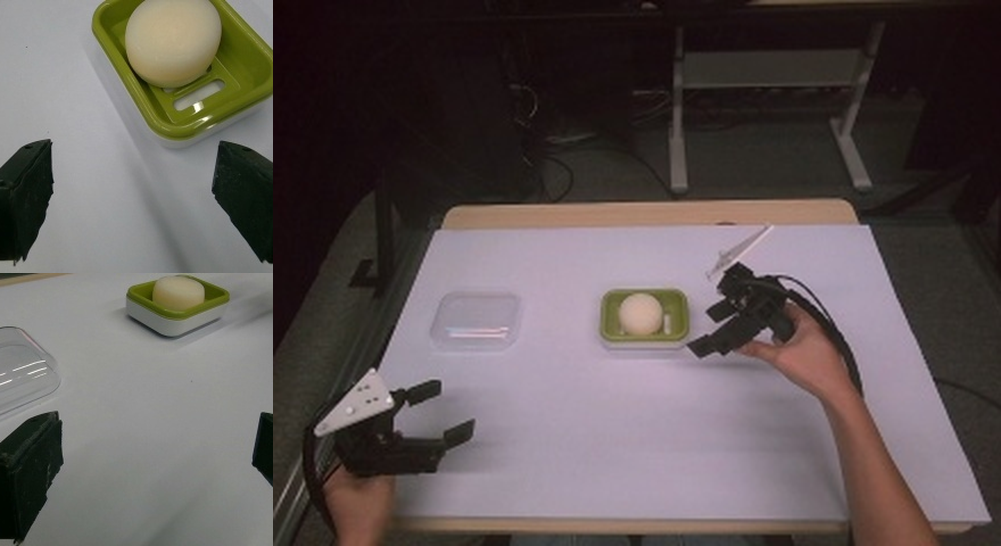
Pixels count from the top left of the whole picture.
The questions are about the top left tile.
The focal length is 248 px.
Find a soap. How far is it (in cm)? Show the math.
Pixel: (173, 39)
Edge pixels: (124, 45), (218, 45)
Size in the image = 218 - 124 = 94 px
Real size ≈ 6.4 cm
Distance from the camera = focal length * real size / size in the image = 248 * 6.4 / 94 = 16.9 cm
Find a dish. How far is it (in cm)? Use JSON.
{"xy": [260, 73], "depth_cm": 16.4}
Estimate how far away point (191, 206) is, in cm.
16.8
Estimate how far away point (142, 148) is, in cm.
18.8
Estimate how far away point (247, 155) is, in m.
0.083
